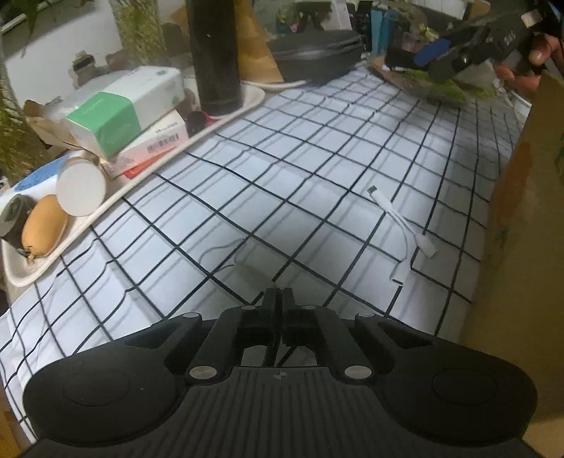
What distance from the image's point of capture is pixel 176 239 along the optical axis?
0.679 feet

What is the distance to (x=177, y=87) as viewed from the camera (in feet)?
0.863

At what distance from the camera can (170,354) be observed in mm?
64

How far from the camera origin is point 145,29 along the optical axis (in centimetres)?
26.6

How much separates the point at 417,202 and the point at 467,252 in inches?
2.72

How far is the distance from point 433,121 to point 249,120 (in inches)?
11.11

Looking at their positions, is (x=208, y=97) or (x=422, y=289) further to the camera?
(x=208, y=97)

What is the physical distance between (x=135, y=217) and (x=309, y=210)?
6.40 inches

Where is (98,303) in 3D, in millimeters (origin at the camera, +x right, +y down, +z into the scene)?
(-145, 55, 168)

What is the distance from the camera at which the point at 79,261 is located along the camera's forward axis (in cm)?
19.2

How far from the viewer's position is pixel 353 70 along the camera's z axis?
461 millimetres

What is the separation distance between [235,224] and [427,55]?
295 mm

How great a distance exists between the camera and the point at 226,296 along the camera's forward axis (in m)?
0.176

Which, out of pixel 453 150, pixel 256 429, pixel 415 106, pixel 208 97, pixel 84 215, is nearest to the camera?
pixel 256 429

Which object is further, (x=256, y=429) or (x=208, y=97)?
(x=208, y=97)

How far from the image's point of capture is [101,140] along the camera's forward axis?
0.208 metres

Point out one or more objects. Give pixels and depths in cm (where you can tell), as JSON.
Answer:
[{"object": "black cord", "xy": [271, 352]}, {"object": "grey tag", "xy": [252, 273], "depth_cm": 18.7}]

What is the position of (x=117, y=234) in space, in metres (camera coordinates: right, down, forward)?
(-0.151, 0.000, 0.211)
